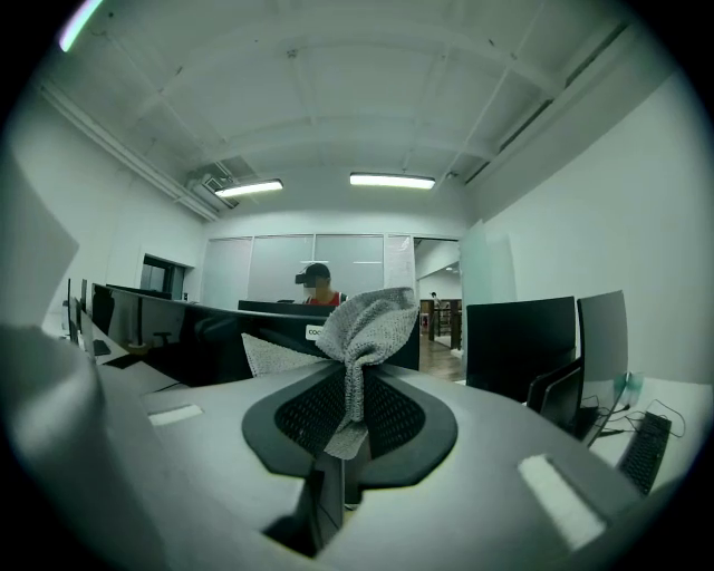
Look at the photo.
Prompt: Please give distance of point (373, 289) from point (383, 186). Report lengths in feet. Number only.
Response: 6.3

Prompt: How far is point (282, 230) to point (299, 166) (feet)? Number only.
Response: 4.2

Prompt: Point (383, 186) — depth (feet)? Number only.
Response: 9.6

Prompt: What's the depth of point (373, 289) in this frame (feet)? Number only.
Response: 8.7

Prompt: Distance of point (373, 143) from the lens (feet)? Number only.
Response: 7.4

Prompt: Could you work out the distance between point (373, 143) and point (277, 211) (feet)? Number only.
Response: 6.7

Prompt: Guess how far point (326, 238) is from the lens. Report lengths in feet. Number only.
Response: 9.1

